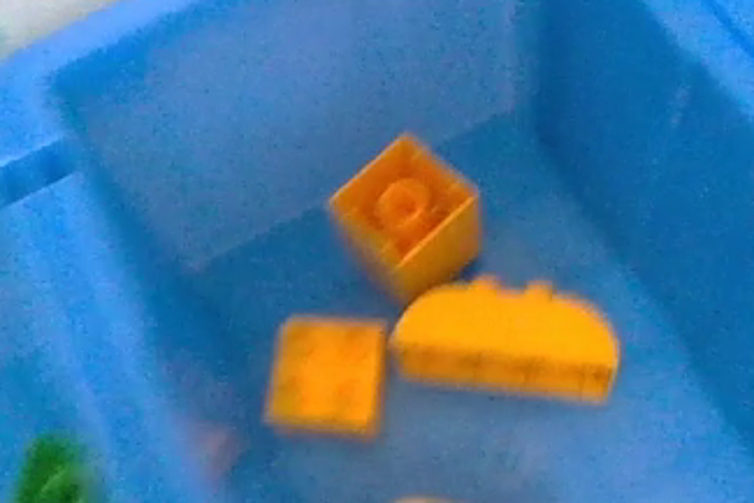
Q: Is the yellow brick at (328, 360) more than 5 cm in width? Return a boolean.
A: False
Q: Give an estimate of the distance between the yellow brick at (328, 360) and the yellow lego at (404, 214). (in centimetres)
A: Around 5.0 cm.
